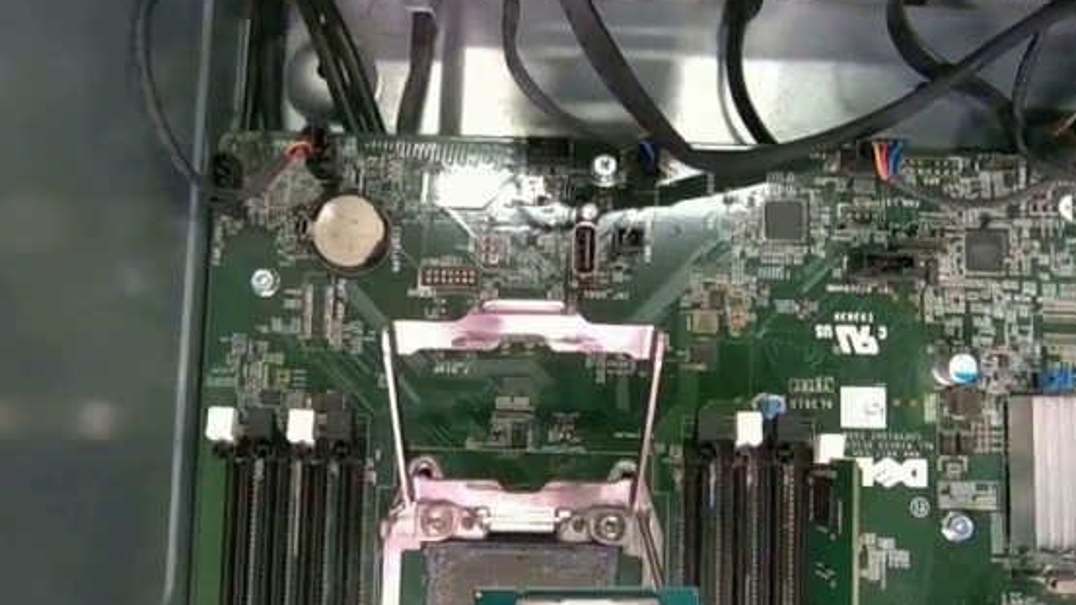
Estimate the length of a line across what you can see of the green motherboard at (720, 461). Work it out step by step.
Physical size ≈ 22.7 cm
Opposite edges: (198, 456), (1008, 465)
Apparent size = sqrt((1008 - 198)^2 + (465 - 456)^2) = 810 px
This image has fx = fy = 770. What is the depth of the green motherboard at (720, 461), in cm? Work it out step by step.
Depth = focal length * physical size / apparent size = 770 * 22.7 / 810 = 21.6 cm
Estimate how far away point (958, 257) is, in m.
0.221
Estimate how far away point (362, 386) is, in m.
0.216
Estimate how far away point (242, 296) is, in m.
0.217
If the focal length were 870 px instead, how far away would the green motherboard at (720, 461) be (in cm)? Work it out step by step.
Depth = focal length * physical size / apparent size = 870 * 22.7 / 810 = 24.4 cm
